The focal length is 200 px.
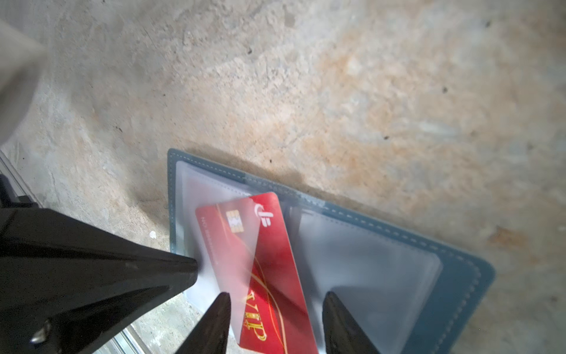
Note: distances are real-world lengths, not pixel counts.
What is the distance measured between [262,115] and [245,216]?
0.05 meters

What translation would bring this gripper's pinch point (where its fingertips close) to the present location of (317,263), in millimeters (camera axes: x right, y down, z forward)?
(23, -18, 2)

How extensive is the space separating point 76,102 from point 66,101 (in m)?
0.02

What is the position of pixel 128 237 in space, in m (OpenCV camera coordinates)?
(-0.135, 0.040, 0.186)

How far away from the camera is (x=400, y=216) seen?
0.08 m

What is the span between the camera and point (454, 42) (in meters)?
0.06

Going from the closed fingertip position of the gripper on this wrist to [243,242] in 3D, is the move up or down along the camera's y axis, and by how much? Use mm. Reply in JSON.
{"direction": "up", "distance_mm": 26}

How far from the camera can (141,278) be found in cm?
9.6

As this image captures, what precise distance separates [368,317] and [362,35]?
0.11 m

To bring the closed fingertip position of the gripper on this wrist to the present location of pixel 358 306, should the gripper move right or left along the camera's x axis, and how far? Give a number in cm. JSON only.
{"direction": "right", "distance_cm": 4.0}

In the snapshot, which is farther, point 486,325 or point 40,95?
point 40,95

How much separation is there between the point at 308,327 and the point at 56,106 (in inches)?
11.83

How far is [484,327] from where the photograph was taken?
2.89 inches

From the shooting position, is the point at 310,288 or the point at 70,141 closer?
the point at 310,288

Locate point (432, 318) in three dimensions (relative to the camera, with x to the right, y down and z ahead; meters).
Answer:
(0.063, 0.047, 0.078)

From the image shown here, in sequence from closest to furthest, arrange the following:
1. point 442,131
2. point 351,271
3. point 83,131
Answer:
point 442,131, point 351,271, point 83,131

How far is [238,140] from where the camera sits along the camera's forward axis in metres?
0.11

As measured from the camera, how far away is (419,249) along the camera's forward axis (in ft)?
0.25

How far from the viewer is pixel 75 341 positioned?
0.10 metres

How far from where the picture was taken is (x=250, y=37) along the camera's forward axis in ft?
0.31

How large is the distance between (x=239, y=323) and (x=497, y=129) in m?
0.14

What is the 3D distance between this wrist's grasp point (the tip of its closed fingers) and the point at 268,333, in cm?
2.4

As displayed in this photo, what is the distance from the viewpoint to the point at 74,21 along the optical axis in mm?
161

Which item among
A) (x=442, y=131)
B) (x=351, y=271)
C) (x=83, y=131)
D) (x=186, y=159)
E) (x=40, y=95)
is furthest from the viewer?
(x=40, y=95)

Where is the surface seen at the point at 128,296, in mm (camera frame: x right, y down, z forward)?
(-80, 54, 110)

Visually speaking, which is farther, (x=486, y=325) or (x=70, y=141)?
(x=70, y=141)

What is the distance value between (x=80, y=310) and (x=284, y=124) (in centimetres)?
13.7
